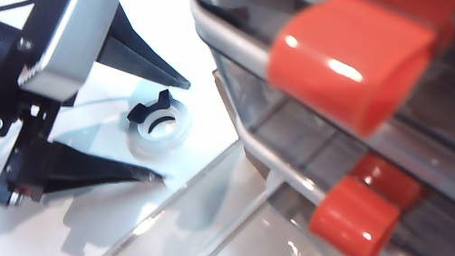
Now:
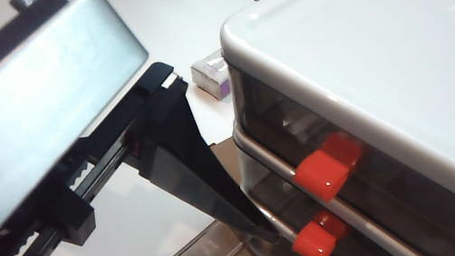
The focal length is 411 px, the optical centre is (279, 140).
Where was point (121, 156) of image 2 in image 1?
moved
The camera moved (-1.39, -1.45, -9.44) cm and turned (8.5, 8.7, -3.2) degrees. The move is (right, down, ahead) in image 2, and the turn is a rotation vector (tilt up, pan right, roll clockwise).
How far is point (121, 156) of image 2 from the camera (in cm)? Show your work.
Match in image 1: it moved, so can't triangulate
Estimated depth ≈ 17.4 cm
